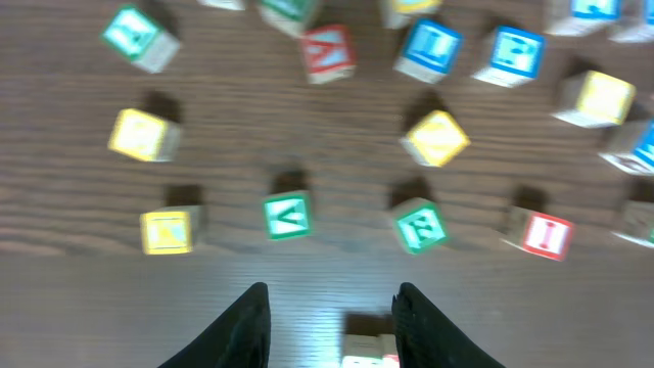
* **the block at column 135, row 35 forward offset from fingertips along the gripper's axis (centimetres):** 17.5
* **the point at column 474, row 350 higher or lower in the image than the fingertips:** lower
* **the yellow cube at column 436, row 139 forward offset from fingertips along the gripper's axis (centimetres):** 15.3
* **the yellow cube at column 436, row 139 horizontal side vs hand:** right
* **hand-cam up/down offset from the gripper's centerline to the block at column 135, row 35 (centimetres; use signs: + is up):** 6.5
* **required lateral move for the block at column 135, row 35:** left
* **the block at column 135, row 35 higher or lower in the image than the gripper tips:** higher
